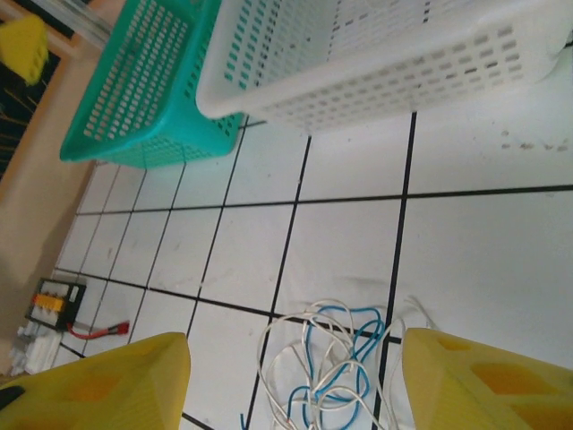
Prompt: Can you tell me whether point x=299, y=163 or point x=391, y=207 is closer to the camera?
Response: point x=391, y=207

Prompt: Now determine: point x=395, y=192 or point x=449, y=234, which is farther from the camera?
Response: point x=395, y=192

Prompt: Looking at this photo, what's the depth of point x=210, y=109?
Response: 26.0 cm

Prompt: Point x=210, y=109 to point x=391, y=207, how far?
Response: 15.1 cm

